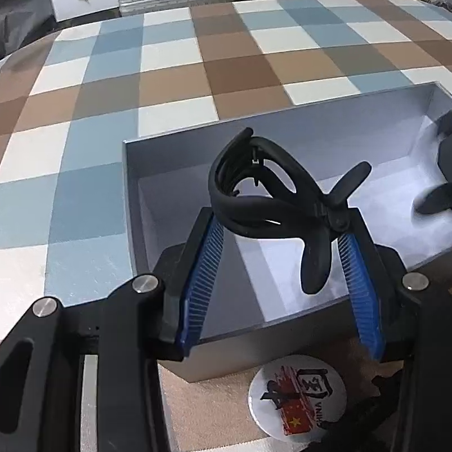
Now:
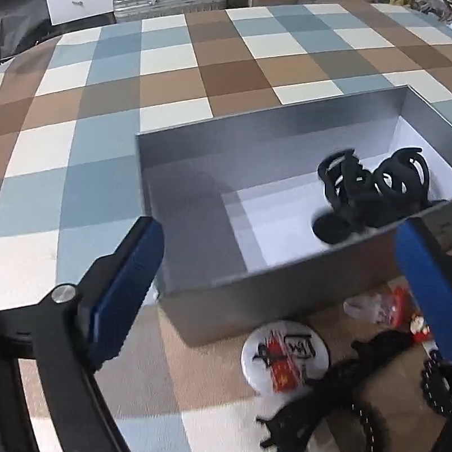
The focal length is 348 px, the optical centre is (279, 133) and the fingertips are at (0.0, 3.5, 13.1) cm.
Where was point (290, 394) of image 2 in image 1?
[303, 439]
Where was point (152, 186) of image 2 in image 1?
[144, 198]
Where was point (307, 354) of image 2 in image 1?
[322, 391]
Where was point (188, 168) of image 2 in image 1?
[188, 176]
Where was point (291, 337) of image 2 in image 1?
[305, 373]
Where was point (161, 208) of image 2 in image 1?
[156, 222]
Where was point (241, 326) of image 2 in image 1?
[248, 362]
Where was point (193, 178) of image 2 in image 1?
[194, 188]
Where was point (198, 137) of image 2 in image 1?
[199, 143]
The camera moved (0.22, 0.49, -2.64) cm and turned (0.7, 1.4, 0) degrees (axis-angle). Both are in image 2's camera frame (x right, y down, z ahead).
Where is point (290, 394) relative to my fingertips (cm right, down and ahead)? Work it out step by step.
In image 1: (303, 439)
Lens distortion: too large to triangulate
Estimated depth ≈ 12.9 cm
Right of the camera ≈ 0.5 cm
Down from the camera ≈ 12.3 cm
From the fingertips = (right, down, depth) - fingertips = (0.5, 12.3, 12.9) - (0.0, 3.5, 13.1) = (0.5, 8.8, -0.2) cm
Would the fingertips close on that exact spot? no
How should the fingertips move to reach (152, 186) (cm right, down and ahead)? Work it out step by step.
In image 1: (144, 198)
Lens distortion: too large to triangulate
Estimated depth ≈ 19.3 cm
Right of the camera ≈ -7.5 cm
Down from the camera ≈ 3.1 cm
From the fingertips = (right, down, depth) - fingertips = (-7.5, 3.1, 19.3) - (0.0, 3.5, 13.1) = (-7.5, -0.4, 6.2) cm
Would the fingertips close on that exact spot? no
